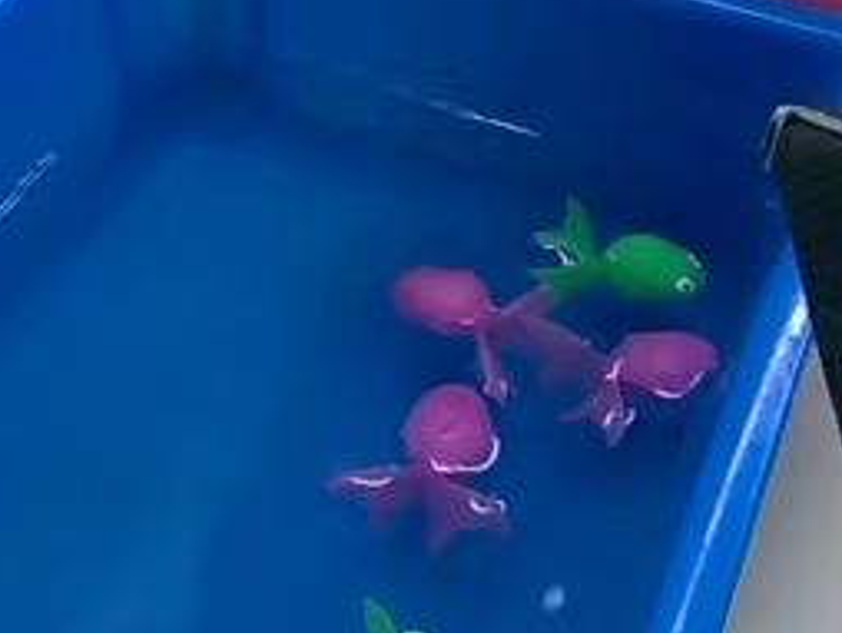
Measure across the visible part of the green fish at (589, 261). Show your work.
True size ≈ 3.8 cm
Endpoints: (538, 238), (680, 301)
Size in the image = sqrt((680 - 538)^2 + (301 - 238)^2) = 155 px
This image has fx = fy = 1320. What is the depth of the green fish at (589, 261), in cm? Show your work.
Distance = focal length * true size / size in the image = 1320 * 3.8 / 155 = 32.4 cm
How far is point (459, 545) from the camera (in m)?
0.264
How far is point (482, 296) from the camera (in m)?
0.313
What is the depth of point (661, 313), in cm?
31.3
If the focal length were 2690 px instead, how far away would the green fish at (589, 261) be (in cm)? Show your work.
Distance = focal length * true size / size in the image = 2690 * 3.8 / 155 = 65.9 cm
